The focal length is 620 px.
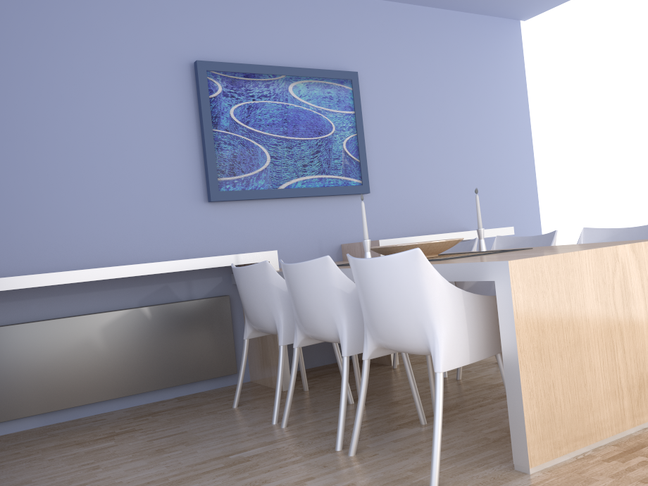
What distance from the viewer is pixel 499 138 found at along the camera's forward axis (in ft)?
18.0

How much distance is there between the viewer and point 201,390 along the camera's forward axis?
3926 millimetres

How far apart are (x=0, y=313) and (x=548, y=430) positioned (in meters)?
2.81

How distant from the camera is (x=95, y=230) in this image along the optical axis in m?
3.65

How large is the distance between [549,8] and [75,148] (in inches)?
164

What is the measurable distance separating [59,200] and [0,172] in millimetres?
334

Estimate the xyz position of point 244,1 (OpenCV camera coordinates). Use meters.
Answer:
(-0.54, -1.64, 4.25)

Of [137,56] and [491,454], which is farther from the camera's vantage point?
[137,56]

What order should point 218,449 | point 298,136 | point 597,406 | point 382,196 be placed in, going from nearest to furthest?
point 597,406, point 218,449, point 298,136, point 382,196

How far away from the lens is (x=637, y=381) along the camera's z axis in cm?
243

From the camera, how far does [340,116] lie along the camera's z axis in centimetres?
453

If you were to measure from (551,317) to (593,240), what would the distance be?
3.98 ft

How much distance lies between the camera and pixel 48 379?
339 centimetres

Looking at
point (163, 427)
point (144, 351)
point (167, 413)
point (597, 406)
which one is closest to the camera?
point (597, 406)

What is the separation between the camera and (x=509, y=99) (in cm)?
557

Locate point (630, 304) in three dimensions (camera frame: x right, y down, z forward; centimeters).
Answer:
(118, 24, 243)

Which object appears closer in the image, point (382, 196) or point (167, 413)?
point (167, 413)

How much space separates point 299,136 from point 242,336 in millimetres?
1418

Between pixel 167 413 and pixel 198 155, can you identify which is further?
pixel 198 155

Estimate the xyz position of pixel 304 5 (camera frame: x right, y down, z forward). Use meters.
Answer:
(-0.14, -1.70, 4.51)

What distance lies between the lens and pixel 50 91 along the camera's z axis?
11.7ft

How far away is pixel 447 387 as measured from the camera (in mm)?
3412

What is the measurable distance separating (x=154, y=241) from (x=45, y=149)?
0.81m
